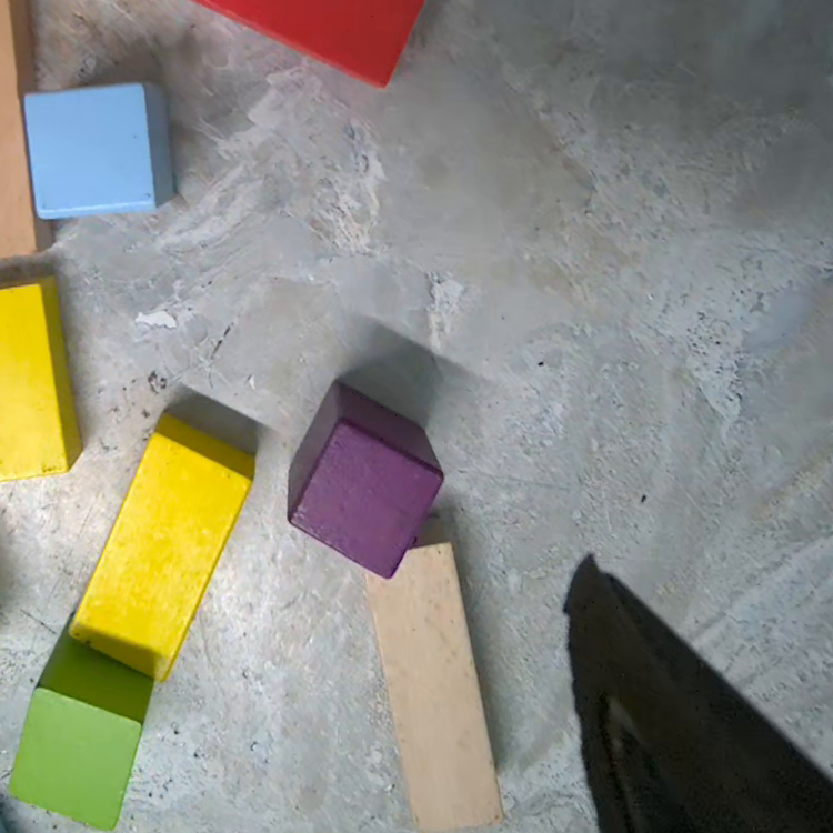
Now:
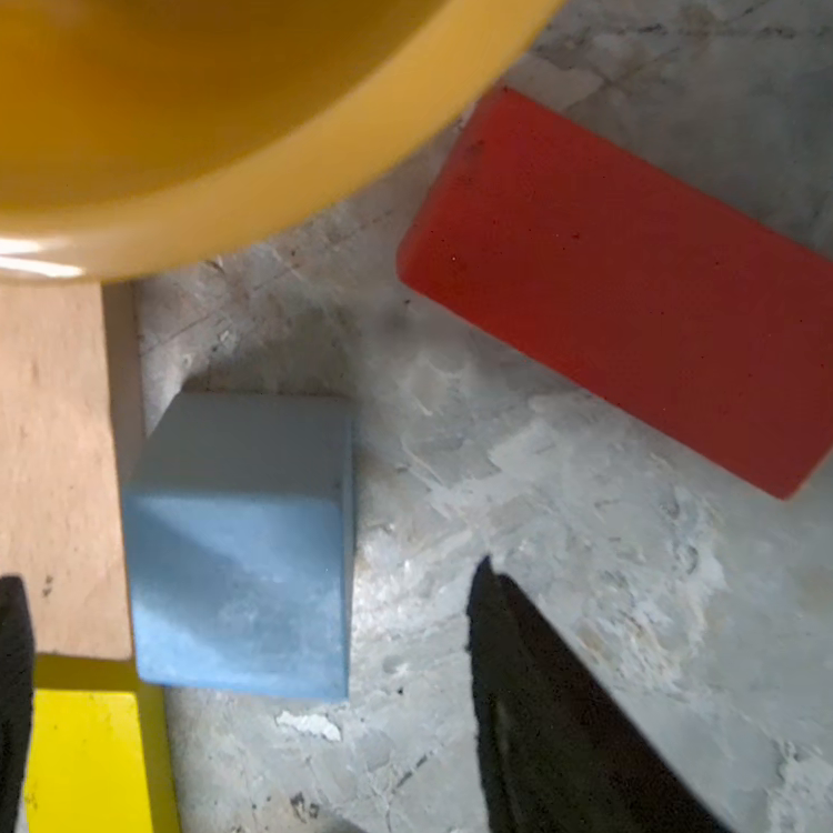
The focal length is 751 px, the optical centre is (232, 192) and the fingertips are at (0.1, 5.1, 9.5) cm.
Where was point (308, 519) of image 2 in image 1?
[137, 94]
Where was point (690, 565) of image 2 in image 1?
[365, 167]
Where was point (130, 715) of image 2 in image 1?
[37, 298]
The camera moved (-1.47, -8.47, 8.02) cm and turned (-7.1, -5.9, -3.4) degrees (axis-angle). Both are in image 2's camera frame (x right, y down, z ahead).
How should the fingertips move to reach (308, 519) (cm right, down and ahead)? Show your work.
Match in image 1: (137, 94)
Lens distortion: small
Corrected for the turn = (137, 94) rotated by (7.1, 5.9, 3.4) degrees = (222, -5)
Shift in y = -5 - 519 = -524 px
Pixels from centre = -5 - 192 = -197 px
Depth = (focal length * move down - pixels from centre * move ahead) / shift = (751 * (-8.47) - (-197) * 8.02) / (-524) = (-6360.97 - (-1579.94)) / (-524) = -4781.03 / (-524) = 9.1 cm
Right of the camera ~ 0.9 cm
Down from the camera ~ 3.7 cm
Offset = (right, down, depth) - fingertips = (0.9, 3.7, 9.1) - (0.1, 5.1, 9.5) = (0.8, -1.4, -0.4) cm
Is that point where the fingertips would close? maybe
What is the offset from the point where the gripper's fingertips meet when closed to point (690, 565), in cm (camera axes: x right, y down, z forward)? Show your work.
Match in image 1: (365, 167)
Lens distortion: small
Corrected for the turn = (365, 167) rotated by (7.1, 5.9, 3.4) degrees = (453, 82)
Shift in y = 82 - 565 = -483 px
Pixels from centre = 82 - 192 = -110 px
Depth = (focal length * move down - pixels from centre * move ahead) / shift = (751 * (-8.47) - (-110) * 8.02) / (-483) = (-6360.97 - (-882.2)) / (-483) = -5478.77 / (-483) = 11.3 cm
Right of the camera ~ 6.9 cm
Down from the camera ~ 5.3 cm
Offset = (right, down, depth) - fingertips = (6.9, 5.3, 11.3) - (0.1, 5.1, 9.5) = (6.8, 0.2, 1.8) cm
Is that point where the fingertips would close? no
